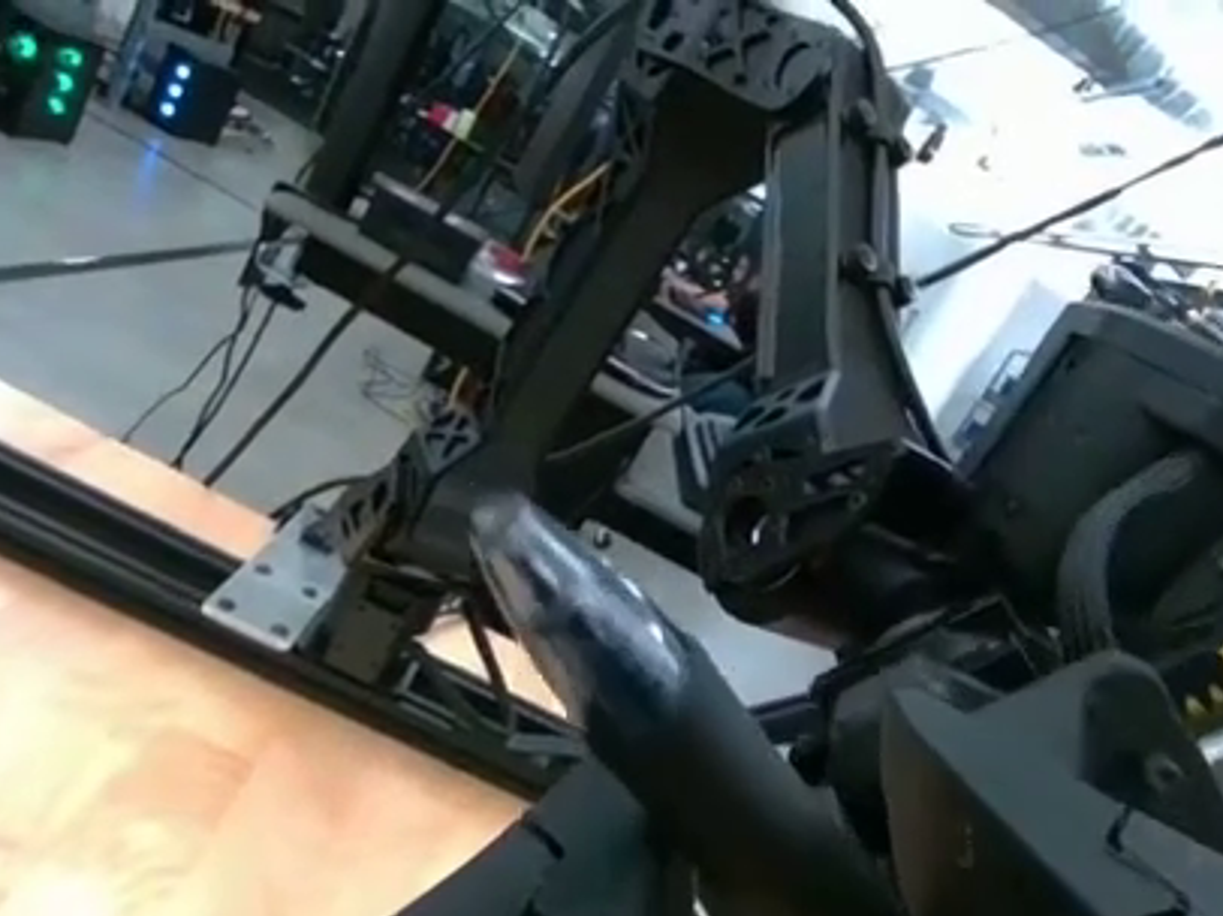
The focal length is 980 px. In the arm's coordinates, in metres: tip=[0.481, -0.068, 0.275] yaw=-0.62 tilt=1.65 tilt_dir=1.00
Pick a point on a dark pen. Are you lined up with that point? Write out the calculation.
Dark pen: pixel (625, 691)
Spot straight below the gripper: below the picture
Offset right in the picture ≈ -0.022 m
Offset up in the picture ≈ -0.031 m (measured in the arm's xy plane; from this camera angle, the point appears above the landing spot)
Picture right, in the arm's axes = (cos(yaw), sin(yaw)) = (cos(-0.62), sin(-0.62)) = (0.814, -0.581)
Picture up, in the arm's axes = (-sin(yaw), cos(yaw)) = (0.581, 0.814)
Move = offset right · picture right + offset up · picture up = -0.022 · (0.814, -0.581) + (-0.031) · (0.581, 0.814) = (-0.036, -0.012) m
Target = tip + move = (0.481, -0.068) + (-0.036, -0.012) = (0.445, -0.080) m
Length of the move = √((-0.036)² + (-0.012)²) = 0.038 m
Lined up (within 0.02 m)? 0.038 ≥ 0.02, so no
